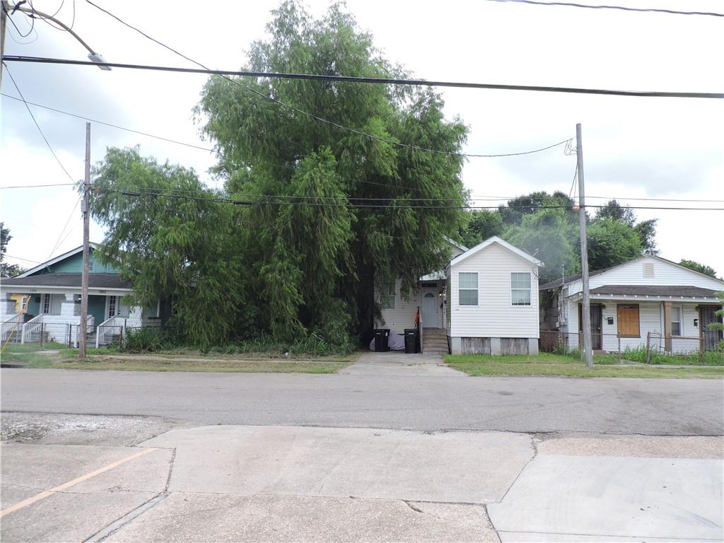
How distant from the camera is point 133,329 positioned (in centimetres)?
2392

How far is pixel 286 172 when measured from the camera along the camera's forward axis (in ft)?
71.9

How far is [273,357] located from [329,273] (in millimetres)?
4097

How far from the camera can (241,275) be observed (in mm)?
21406

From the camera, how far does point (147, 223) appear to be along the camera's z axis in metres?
20.8

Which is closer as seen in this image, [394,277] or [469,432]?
[469,432]

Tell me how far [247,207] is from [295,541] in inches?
732

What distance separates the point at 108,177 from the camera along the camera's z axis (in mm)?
21141

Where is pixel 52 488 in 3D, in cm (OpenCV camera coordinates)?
(-318, 223, 523)

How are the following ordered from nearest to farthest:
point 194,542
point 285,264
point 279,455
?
point 194,542, point 279,455, point 285,264

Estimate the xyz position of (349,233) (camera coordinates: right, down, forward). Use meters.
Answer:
(-0.51, -1.55, 20.86)

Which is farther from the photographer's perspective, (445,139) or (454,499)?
(445,139)

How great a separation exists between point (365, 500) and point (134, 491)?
7.67 feet

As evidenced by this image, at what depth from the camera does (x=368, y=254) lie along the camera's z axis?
910 inches

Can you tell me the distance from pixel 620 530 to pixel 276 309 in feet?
57.0

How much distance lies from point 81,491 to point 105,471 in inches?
26.3

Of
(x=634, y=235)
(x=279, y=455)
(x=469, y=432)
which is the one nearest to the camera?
(x=279, y=455)

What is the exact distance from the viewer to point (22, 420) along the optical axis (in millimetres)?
8594

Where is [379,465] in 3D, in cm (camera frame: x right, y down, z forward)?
(21, 232, 608)

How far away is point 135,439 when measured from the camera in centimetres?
736

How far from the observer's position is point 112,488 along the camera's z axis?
525 cm

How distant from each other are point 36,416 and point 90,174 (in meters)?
13.0
